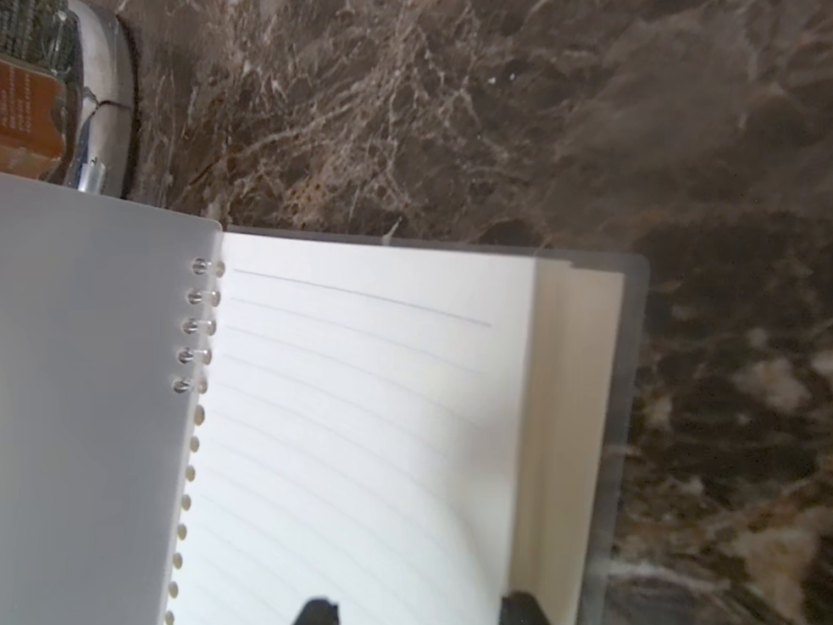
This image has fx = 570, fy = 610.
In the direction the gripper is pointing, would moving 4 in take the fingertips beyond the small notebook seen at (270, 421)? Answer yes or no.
yes

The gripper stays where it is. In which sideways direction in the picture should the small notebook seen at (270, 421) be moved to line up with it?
right

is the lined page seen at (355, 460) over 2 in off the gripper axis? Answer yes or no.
no

